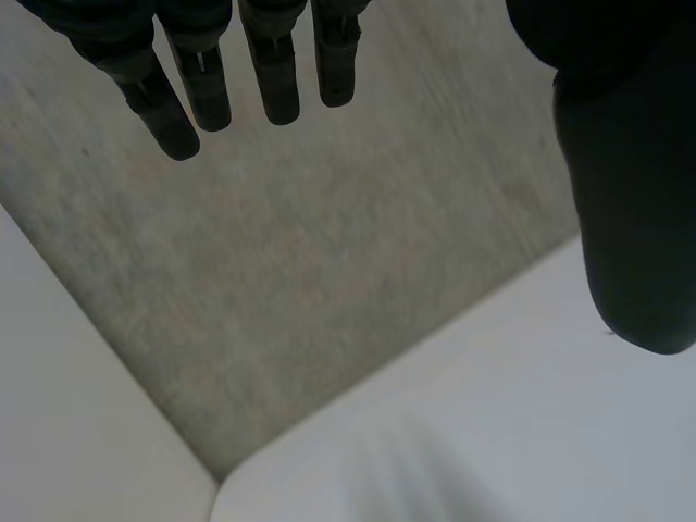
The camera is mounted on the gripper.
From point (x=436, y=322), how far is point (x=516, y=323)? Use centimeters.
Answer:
12.0
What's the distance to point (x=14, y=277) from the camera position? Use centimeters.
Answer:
49.0
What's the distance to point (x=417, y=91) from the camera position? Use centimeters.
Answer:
59.0
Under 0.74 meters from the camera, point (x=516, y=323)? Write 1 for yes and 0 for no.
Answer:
1
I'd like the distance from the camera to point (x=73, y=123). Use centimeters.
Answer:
54.7
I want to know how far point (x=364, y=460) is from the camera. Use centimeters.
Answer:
47.1
